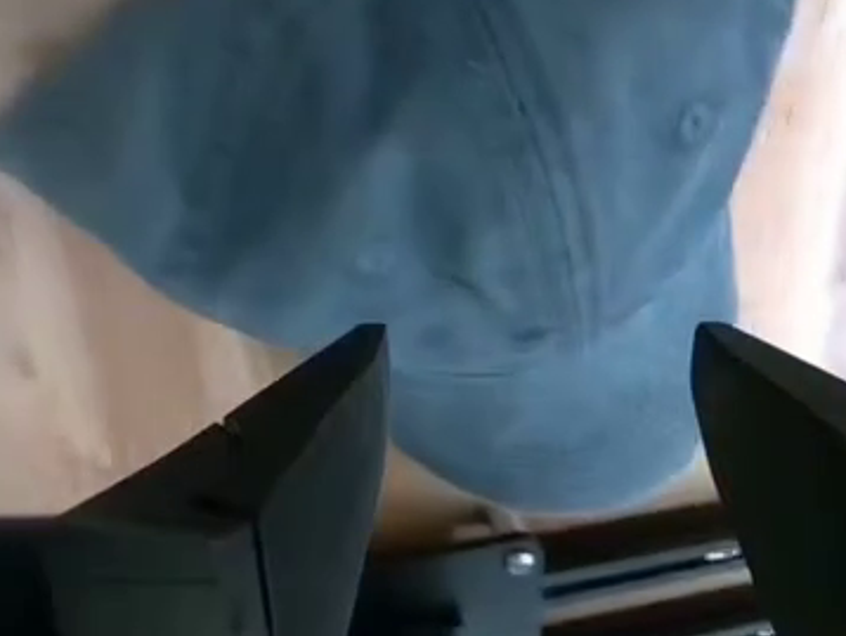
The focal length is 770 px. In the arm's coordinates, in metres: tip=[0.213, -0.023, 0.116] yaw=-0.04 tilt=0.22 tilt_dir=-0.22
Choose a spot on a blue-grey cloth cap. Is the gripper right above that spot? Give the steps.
Blue-grey cloth cap: pixel (469, 150)
Spot straight below the gripper: (455, 172)
Gap right in the picture ≈ 0.003 m
Gap up in the picture ≈ 0.005 m
Picture right, in the arm's axes = (cos(yaw), sin(yaw)) = (cos(-0.04), sin(-0.04)) = (0.999, -0.040)
Picture up, in the arm's axes = (-sin(yaw), cos(yaw)) = (0.040, 0.999)
Move = gap right · picture right + gap up · picture up = 0.003 · (0.999, -0.040) + 0.005 · (0.040, 0.999) = (0.003, 0.005) m
Target = tip + move = (0.213, -0.023) + (0.003, 0.005) = (0.216, -0.018) m
Distance to move = √(0.003² + 0.005²) = 0.006 m
Lined up (within 0.02 m)? 0.006 < 0.02, so yes
